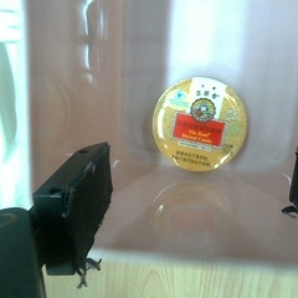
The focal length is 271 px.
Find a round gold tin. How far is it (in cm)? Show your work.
Pixel: (200, 123)
Edges: (153, 124), (246, 124)
Size in pixels = 246 - 153 = 93 px
True size ≈ 7.0 cm
Depth = focal length * true size / size in pixels = 271 * 7.0 / 93 = 20.4 cm
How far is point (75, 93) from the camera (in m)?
0.225
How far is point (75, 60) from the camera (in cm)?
21.9
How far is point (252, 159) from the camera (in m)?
0.229
